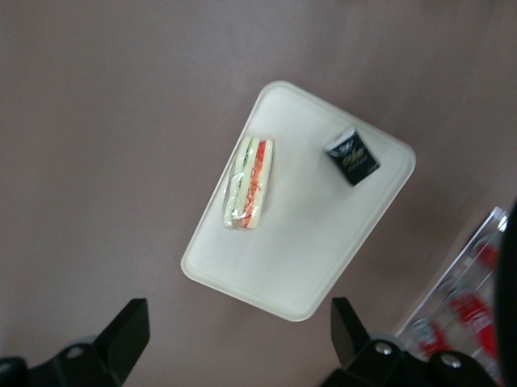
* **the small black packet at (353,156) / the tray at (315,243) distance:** 17.0 cm.
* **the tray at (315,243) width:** 26.8 cm.
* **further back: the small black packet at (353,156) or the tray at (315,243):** The tray.
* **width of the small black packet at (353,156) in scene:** 4.9 cm.
